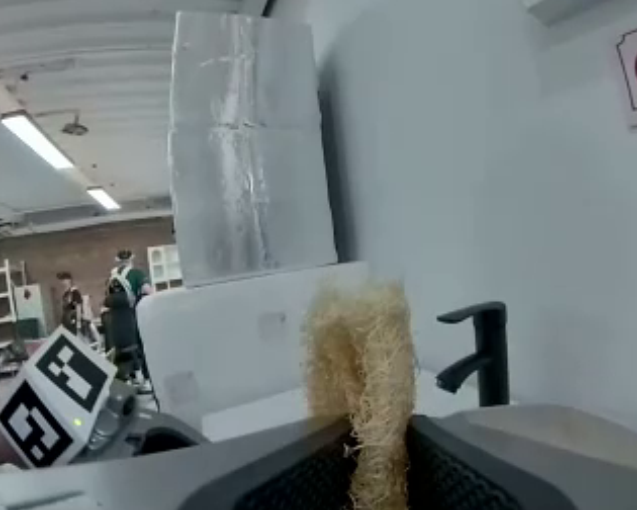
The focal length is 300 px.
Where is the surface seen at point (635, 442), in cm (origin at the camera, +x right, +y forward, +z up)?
(24.1, 13.2, -15.0)

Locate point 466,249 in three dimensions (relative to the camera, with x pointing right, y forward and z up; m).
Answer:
(0.240, 0.460, 0.010)

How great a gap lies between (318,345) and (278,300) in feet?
1.776

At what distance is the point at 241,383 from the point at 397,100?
0.655 m

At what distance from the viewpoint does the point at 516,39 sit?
324 millimetres

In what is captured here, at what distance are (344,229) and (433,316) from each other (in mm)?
373

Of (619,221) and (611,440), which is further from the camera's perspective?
(619,221)

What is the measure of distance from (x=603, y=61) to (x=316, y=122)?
2.110 feet

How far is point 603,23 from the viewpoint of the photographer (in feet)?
0.692

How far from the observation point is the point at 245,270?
67.9 centimetres

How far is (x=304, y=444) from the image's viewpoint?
3.08 inches

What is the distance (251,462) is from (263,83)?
817 millimetres

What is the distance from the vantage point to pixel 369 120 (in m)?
0.681

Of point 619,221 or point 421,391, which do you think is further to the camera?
point 421,391

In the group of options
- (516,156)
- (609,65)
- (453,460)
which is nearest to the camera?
(453,460)

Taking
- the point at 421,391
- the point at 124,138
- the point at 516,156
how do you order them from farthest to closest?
the point at 124,138 > the point at 421,391 > the point at 516,156

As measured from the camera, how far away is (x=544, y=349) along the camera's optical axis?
33.6 cm

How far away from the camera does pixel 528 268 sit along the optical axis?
1.170 ft

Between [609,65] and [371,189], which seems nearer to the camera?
[609,65]

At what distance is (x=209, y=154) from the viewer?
2.198 feet

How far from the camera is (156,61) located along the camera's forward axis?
2.071 meters

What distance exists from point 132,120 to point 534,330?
11.856 feet

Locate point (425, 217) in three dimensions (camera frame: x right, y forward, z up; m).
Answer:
(0.198, 0.543, 0.072)
